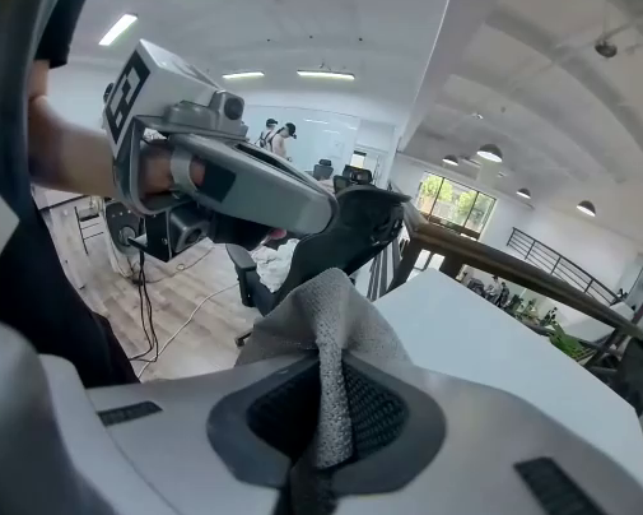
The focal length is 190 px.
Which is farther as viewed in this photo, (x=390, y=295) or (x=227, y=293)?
(x=227, y=293)

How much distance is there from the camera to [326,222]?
10.9cm

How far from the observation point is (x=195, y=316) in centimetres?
129.1

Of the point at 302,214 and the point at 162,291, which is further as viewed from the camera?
the point at 162,291

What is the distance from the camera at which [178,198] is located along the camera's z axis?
11.2 centimetres

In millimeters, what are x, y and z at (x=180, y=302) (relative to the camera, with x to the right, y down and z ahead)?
(-1127, 358, 1355)

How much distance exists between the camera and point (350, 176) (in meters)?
2.056

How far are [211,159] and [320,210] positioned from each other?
64 mm

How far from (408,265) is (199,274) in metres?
1.791

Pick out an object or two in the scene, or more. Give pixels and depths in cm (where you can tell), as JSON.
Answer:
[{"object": "white microwave", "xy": [504, 339], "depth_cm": 16.2}, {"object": "cloth", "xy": [326, 325]}]

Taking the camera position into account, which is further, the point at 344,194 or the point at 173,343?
the point at 173,343

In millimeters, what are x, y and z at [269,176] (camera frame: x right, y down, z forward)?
(-27, -41, 93)

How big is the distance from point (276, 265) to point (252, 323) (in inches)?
22.46

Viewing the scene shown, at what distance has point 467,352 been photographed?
0.472 ft

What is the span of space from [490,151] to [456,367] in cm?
439.6

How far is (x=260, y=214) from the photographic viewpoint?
0.332ft

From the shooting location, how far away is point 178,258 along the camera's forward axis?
5.951 ft

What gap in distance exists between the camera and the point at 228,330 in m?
1.272
